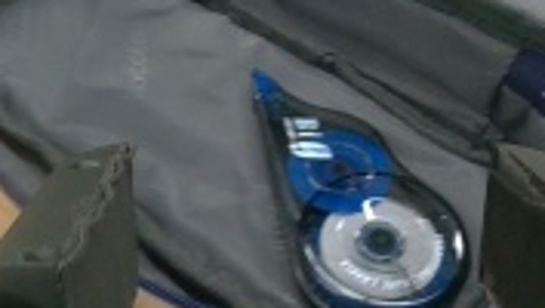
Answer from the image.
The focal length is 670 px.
The z-distance from the camera to the dispenser at (358, 232) is 190 millimeters.
From the viewpoint of this photo, the case at (69, 53) is 242 millimeters away.
Of the two, the spot at (103, 121) and the spot at (451, 210), the one nearest the camera is the spot at (451, 210).
Seen from the camera, the spot at (478, 72) lies at a depth of 207 millimeters.
